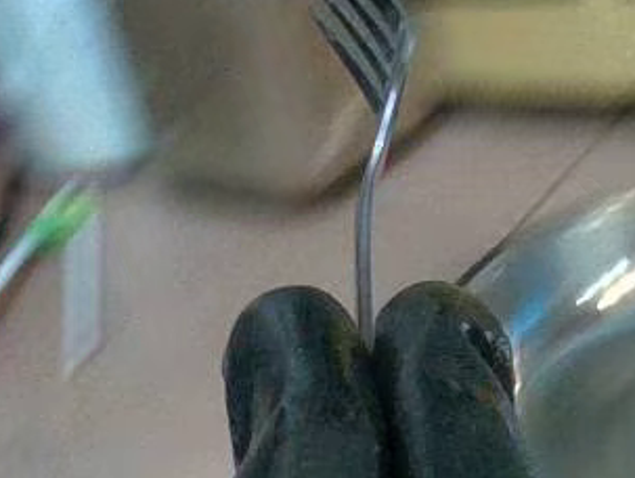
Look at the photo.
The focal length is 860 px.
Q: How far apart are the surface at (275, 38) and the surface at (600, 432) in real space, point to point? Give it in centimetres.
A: 18.6 cm
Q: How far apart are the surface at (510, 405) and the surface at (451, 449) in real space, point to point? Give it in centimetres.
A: 1.4 cm
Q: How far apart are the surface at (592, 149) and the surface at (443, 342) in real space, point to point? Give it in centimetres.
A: 29.3 cm
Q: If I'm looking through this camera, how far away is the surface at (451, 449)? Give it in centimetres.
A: 6.7 cm
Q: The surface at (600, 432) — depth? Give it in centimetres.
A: 20.9 cm
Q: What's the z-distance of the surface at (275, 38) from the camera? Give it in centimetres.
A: 31.9 cm
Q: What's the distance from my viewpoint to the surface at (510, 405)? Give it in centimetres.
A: 7.8 cm
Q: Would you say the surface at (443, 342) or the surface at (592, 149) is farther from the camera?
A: the surface at (592, 149)
